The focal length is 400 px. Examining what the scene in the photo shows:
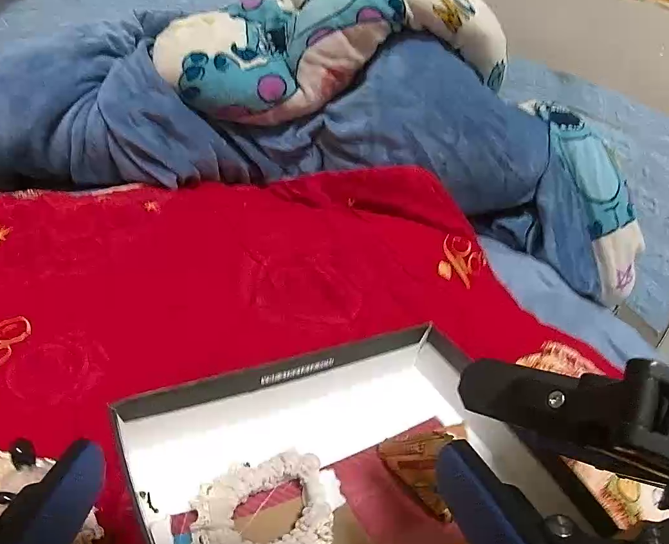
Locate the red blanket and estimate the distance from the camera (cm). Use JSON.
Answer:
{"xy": [141, 284], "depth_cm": 29.0}

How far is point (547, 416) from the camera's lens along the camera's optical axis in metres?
0.099

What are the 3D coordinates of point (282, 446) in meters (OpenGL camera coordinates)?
(-0.025, -0.089, -0.188)

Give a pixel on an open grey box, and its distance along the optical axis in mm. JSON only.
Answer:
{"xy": [269, 380], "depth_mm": 205}

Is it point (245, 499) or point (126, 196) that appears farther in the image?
point (126, 196)

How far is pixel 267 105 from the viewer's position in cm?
49.1

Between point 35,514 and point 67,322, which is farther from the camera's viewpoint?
point 67,322

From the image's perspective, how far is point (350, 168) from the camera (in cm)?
52.1

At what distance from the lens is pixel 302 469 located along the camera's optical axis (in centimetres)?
17.2

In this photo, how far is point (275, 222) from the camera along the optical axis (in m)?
0.415

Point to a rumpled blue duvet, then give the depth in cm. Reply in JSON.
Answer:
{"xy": [115, 123], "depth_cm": 41.5}

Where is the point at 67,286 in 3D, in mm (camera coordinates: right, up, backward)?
(-214, -5, -267)

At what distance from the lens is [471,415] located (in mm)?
237

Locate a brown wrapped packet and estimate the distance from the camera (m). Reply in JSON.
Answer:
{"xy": [417, 470], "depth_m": 0.178}

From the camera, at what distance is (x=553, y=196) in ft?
1.858

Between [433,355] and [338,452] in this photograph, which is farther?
[433,355]

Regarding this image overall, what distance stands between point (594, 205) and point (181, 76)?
0.609 m

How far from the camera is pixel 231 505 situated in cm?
14.6

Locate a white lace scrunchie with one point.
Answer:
(263,519)

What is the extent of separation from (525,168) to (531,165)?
1.8 cm

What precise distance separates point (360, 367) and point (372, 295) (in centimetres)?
10.8

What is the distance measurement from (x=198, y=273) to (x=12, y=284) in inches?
6.62
